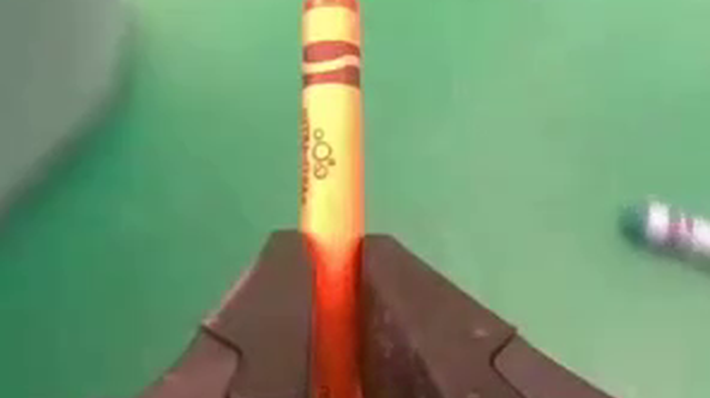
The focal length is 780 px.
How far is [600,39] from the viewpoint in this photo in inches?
9.93

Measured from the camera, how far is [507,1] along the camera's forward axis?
25.5cm

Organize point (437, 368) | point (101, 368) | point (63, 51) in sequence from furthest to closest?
point (101, 368)
point (63, 51)
point (437, 368)

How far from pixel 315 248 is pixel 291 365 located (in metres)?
0.033

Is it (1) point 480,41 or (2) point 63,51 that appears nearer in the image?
(2) point 63,51

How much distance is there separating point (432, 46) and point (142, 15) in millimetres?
95

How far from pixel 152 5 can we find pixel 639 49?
156mm

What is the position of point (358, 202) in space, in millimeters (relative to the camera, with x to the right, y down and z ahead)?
(0, 0, 105)

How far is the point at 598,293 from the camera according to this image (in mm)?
226

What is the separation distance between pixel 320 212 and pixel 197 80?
15.0 centimetres

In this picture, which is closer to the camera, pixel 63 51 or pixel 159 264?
pixel 63 51

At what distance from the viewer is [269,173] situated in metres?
0.231

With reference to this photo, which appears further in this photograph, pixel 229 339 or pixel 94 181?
pixel 94 181

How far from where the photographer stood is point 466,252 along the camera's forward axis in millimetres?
228

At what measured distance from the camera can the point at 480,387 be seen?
6.8 centimetres

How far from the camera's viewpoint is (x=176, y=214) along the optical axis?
0.226 meters

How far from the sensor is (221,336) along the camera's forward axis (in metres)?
0.074

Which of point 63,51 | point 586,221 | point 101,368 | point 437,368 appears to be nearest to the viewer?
point 437,368

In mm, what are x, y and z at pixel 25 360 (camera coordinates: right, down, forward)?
(-91, 45, 210)

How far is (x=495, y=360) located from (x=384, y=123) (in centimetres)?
17.0

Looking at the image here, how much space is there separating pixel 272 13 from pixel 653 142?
4.85 inches

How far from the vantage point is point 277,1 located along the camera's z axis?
250mm

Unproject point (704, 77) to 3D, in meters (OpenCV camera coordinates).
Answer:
(0.106, -0.038, 0.249)
